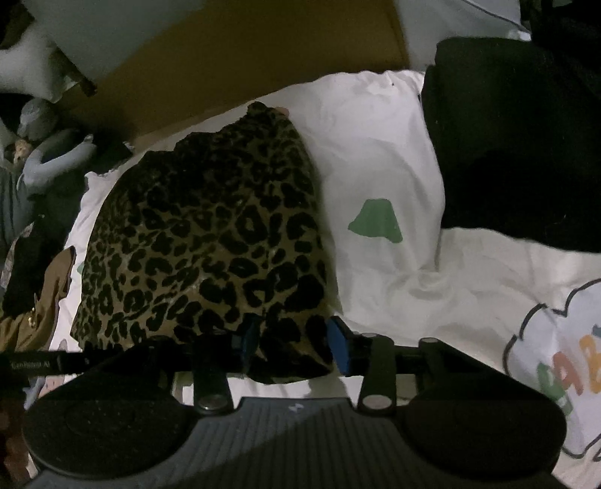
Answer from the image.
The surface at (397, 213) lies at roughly 0.225 m from the camera.
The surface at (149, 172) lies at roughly 0.408 m from the camera.
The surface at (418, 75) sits 0.302 m from the camera.
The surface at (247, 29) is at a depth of 0.337 m.
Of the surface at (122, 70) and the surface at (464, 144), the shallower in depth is the surface at (464, 144).
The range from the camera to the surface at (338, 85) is 0.343 m.
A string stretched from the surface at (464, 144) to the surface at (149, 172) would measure 0.440 m.
